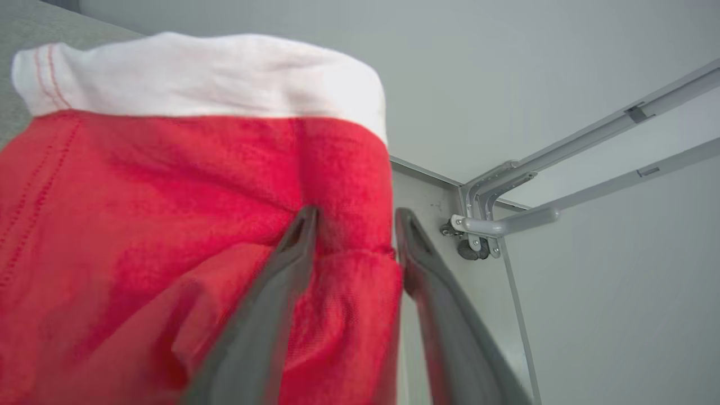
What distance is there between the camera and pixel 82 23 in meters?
0.192
